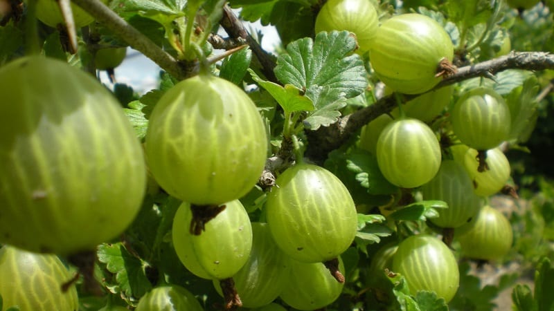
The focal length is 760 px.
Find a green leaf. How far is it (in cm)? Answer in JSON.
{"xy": [323, 73], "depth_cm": 17.0}
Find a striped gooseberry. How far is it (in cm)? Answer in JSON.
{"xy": [206, 141], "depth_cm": 12.0}
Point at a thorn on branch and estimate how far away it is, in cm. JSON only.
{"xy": [225, 42], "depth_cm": 17.5}
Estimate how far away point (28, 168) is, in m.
0.106
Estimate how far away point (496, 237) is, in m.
0.227
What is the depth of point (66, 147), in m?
0.107
